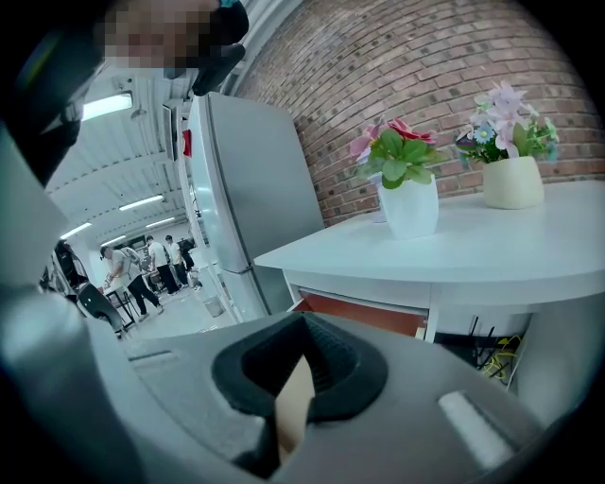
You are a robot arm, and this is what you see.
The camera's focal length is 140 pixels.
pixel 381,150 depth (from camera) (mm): 123
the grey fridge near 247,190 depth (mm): 531
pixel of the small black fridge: Can't see any small black fridge
